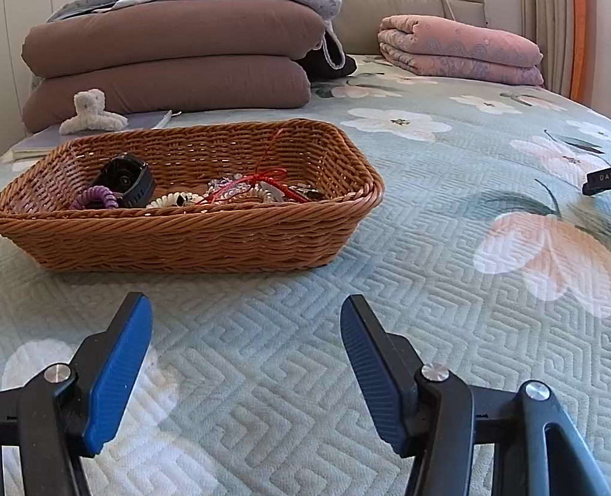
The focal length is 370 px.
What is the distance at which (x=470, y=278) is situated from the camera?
0.848 feet

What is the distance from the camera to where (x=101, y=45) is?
0.552 meters

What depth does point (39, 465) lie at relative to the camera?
43mm

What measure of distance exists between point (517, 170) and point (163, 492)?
0.507m

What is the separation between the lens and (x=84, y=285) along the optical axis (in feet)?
0.780

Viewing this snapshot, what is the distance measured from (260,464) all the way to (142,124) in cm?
57.1

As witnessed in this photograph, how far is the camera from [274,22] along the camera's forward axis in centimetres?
61.8

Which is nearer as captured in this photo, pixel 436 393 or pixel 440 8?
pixel 436 393

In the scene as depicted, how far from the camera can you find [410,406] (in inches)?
2.84

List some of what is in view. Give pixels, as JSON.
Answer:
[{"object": "black watch", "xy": [125, 179]}, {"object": "purple coil band", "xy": [95, 198]}, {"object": "red cord", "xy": [262, 182]}]

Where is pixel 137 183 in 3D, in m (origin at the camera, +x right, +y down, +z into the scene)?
(-0.133, -0.050, 0.271)

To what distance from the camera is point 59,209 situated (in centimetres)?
28.6

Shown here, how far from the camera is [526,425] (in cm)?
6.0

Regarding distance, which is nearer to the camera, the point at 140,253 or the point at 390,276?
the point at 140,253

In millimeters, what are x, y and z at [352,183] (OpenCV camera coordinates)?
(34, -46, 261)

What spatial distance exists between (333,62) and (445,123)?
1.176 ft

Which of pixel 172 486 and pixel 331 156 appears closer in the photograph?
pixel 172 486

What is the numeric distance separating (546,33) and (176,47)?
2133mm
